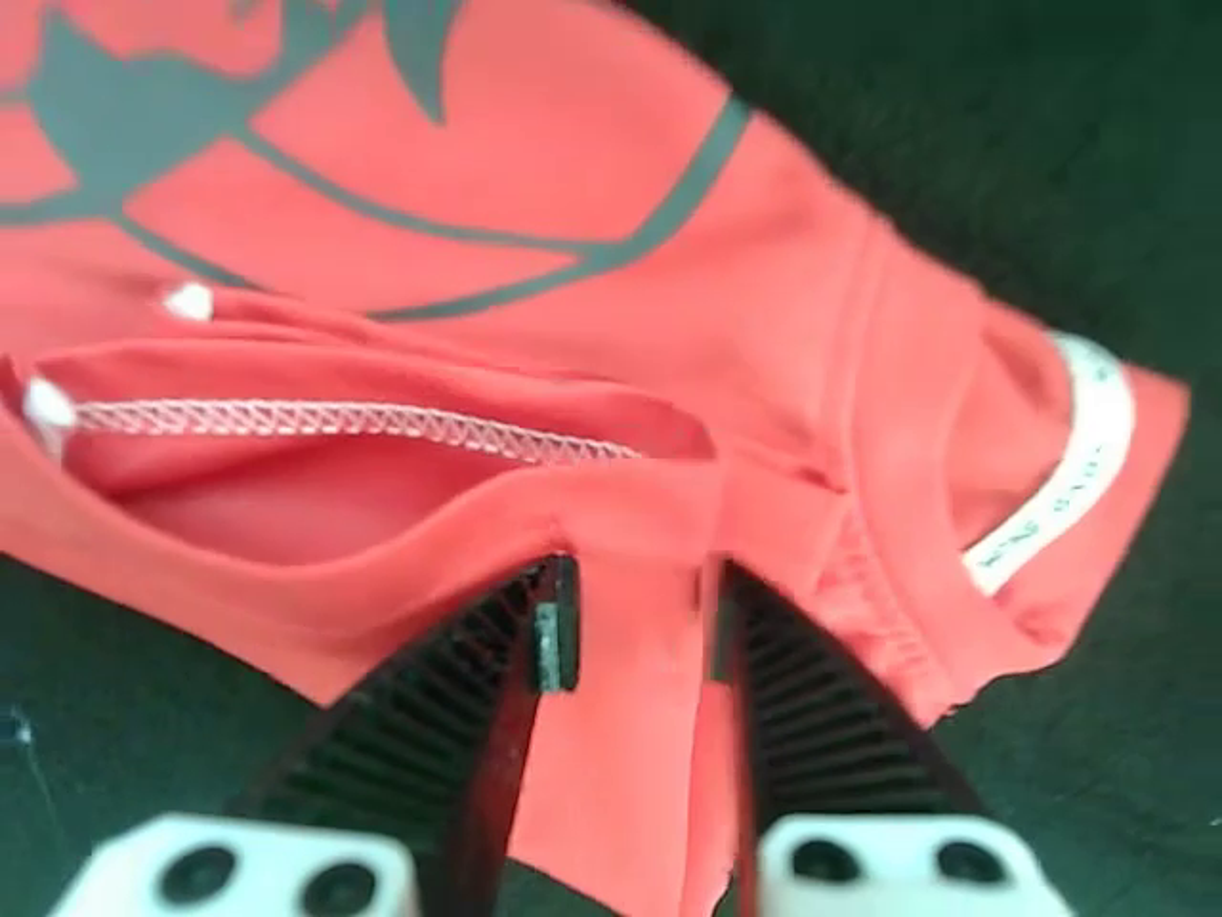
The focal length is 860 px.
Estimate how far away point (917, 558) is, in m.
0.136
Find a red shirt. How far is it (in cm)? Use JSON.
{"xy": [478, 172], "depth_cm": 12.9}
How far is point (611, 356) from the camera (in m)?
0.132
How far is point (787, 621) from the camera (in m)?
0.115
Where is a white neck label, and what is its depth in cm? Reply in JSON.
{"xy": [1062, 478], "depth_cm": 13.2}
